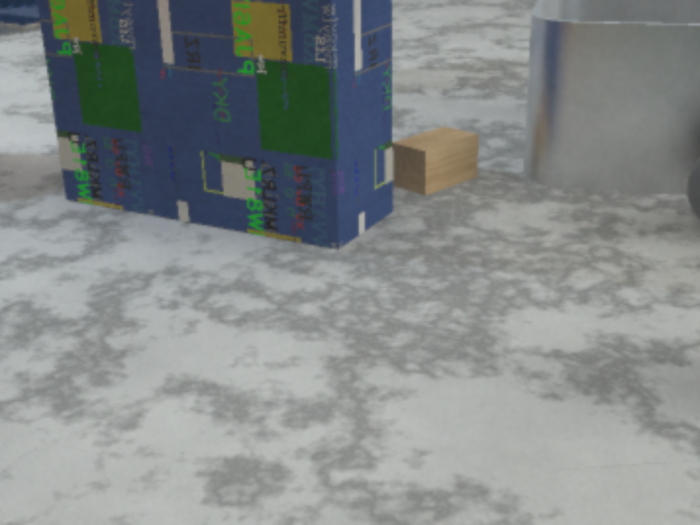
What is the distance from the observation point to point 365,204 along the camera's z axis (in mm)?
519

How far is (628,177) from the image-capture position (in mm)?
567

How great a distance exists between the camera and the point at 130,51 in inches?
20.52

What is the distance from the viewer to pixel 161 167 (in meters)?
0.538

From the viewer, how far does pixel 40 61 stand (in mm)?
910

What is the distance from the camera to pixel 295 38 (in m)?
0.474

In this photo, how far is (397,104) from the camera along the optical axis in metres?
0.751

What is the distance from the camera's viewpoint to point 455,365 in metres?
0.395
